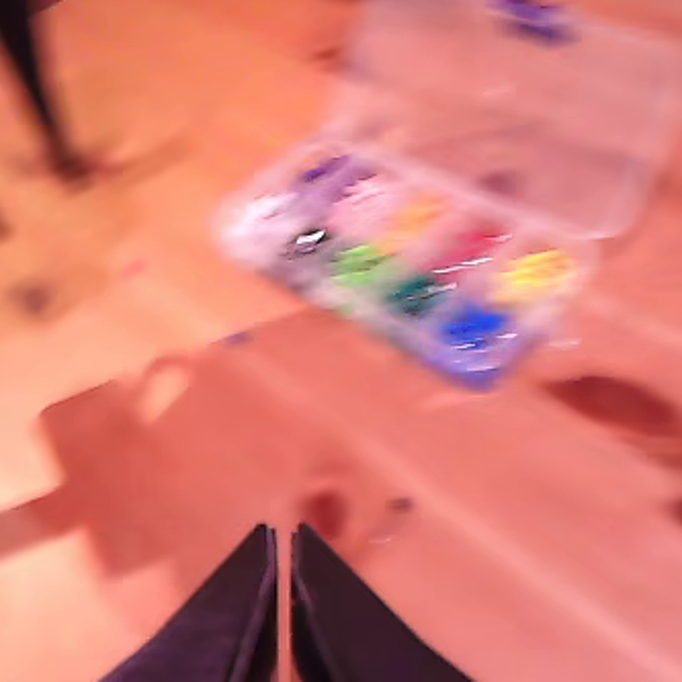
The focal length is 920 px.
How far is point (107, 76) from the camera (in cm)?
46.4
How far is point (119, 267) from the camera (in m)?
0.36
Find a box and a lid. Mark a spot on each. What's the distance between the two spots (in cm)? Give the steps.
Box: pixel (496, 134), depth ≈ 37.1 cm
Lid: pixel (543, 107), depth ≈ 37.6 cm
Gap in the image plane ≈ 2.3 cm
Depth gap = 37.6 − 37.1 = 0.5 cm
Distance = √(gap in the image plane² + depth gap²) = √(2.3² + 0.5²) = 2.4 cm
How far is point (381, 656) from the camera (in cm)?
9.2
